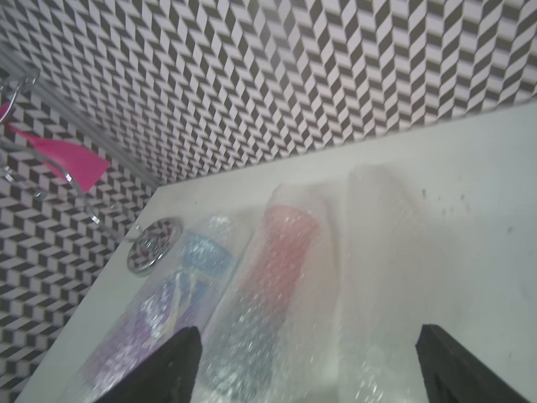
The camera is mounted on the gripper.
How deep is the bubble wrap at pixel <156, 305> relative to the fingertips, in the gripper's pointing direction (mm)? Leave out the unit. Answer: 179
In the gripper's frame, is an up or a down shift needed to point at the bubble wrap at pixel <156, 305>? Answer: down
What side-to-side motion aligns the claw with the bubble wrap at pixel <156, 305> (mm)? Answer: left: 203
